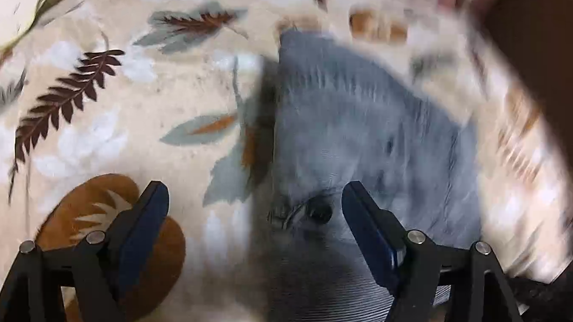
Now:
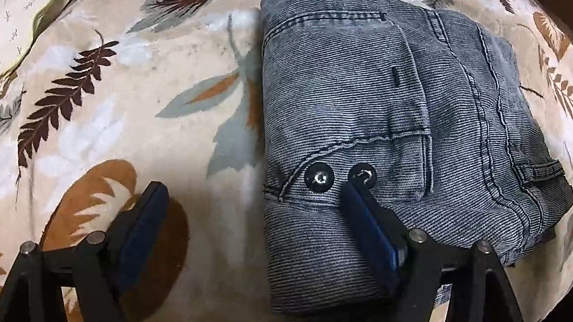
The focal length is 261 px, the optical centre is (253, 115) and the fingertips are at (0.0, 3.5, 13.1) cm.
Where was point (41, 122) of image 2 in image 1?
[41, 119]
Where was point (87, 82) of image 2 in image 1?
[89, 87]
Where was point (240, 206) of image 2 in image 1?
[229, 234]
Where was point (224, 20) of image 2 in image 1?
[231, 59]
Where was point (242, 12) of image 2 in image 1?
[248, 56]
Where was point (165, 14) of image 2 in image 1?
[173, 35]
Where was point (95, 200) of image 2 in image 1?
[96, 209]
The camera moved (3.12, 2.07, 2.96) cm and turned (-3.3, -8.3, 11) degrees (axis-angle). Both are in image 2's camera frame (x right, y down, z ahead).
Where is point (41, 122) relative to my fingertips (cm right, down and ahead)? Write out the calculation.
Match in image 1: (41, 119)
Lens distortion: too large to triangulate
Estimated depth: about 19.1 cm
Right of the camera: about -20.6 cm
Down from the camera: about 0.7 cm
Offset = (right, down, depth) - fingertips = (-20.6, 0.7, 19.1) - (0.0, 3.5, 13.1) = (-20.6, -2.8, 6.0) cm
Between the fingers? no
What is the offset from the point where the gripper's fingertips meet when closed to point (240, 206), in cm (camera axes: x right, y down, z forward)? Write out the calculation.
Match in image 1: (229, 234)
Lens distortion: small
Without the rotation = (229, 234) rotated by (3.3, 8.3, -11) degrees = (288, 215)
Shift in x = 288 - 240 = 48 px
Pixels from centre = 288 - 253 = 35 px
Depth = (focal length * move right - pixels from centre * move ahead) / shift = (261 * 3.12 - 35 * 2.96) / 48 = (814.32 - 103.6) / 48 = 710.72 / 48 = 14.8 cm
Right of the camera: about -0.8 cm
Down from the camera: about 5.4 cm
Offset = (right, down, depth) - fingertips = (-0.8, 5.4, 14.8) - (0.0, 3.5, 13.1) = (-0.8, 1.9, 1.7) cm
Between the fingers? no
